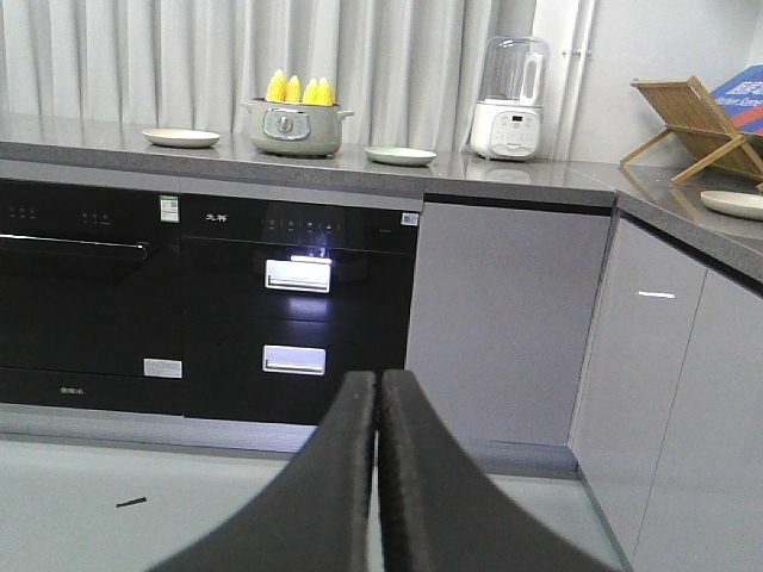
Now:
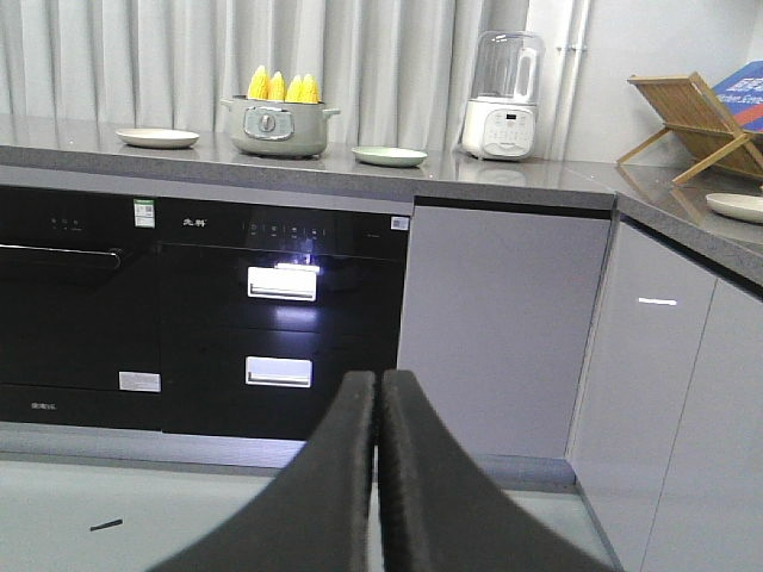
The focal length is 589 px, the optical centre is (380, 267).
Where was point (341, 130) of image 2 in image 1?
[354, 131]
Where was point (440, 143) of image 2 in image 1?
[449, 144]
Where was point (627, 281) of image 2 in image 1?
[627, 275]
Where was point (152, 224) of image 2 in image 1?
[176, 219]
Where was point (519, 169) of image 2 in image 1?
[525, 169]
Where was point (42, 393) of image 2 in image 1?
[70, 379]
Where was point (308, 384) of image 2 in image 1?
[322, 372]
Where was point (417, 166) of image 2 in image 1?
[427, 165]
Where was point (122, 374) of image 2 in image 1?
[146, 361]
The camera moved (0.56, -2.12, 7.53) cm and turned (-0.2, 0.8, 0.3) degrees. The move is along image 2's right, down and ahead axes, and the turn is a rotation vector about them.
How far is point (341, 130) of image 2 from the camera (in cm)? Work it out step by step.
Match in image 1: (354, 131)
Lens distortion: small
Corrected for the turn = (354, 131) rotated by (0.2, -0.8, -0.3) degrees = (345, 129)
Disparity in x = 345 − 341 = 4 px, too small to triangulate
Estimated depth ≈ 193.2 cm
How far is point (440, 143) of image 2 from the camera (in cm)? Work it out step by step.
Match in image 1: (449, 144)
Lens distortion: small
Corrected for the turn = (449, 144) rotated by (0.2, -0.8, -0.3) degrees = (440, 142)
Disparity in y = 142 − 143 = -1 px, too small to triangulate
Estimated depth ≈ 193.5 cm
